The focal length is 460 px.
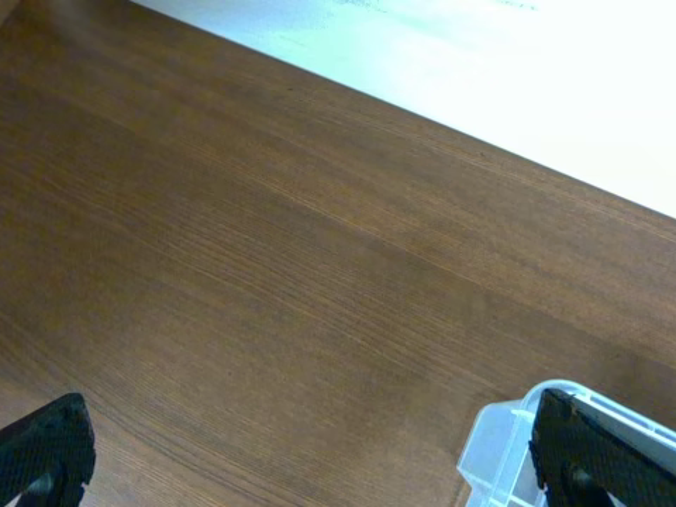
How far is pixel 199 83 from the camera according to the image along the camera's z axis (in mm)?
501

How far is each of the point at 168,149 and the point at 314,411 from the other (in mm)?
308

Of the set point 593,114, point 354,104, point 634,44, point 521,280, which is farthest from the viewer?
point 354,104

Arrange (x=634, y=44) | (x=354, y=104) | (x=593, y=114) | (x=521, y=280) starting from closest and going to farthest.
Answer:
(x=634, y=44) < (x=593, y=114) < (x=521, y=280) < (x=354, y=104)

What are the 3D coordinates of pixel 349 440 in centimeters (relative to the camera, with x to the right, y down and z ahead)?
(1.0, 16.8, 41.2)

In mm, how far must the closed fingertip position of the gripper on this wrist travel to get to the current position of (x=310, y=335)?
343

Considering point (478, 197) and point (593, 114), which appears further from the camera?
point (478, 197)

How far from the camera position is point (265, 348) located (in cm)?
43.0

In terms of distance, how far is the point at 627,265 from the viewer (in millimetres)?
463

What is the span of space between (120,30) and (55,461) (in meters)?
0.57

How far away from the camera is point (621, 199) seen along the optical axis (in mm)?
482

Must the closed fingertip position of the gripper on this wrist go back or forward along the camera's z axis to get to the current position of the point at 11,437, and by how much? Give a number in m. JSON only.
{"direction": "back", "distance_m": 0.025}

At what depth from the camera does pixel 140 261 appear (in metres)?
0.45

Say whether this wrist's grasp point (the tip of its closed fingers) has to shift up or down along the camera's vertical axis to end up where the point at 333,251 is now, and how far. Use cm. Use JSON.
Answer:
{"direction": "up", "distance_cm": 3.6}

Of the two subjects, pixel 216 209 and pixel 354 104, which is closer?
pixel 216 209

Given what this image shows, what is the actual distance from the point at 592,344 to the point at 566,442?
41.2 centimetres

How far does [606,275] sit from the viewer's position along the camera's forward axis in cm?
46.0

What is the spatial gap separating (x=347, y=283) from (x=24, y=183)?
13.96 inches

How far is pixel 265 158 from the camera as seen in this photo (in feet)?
1.58

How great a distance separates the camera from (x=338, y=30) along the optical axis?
438mm

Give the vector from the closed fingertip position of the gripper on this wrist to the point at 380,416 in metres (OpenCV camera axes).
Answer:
(0.044, 0.114, 0.323)

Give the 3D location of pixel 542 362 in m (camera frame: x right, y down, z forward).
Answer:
(0.192, 0.102, 0.436)

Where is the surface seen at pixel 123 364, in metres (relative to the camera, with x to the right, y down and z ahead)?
(-0.203, 0.104, 0.421)

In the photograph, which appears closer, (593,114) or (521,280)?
(593,114)

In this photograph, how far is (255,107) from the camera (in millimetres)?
496

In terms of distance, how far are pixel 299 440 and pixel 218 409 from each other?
0.08 meters

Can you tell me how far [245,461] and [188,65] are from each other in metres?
0.42
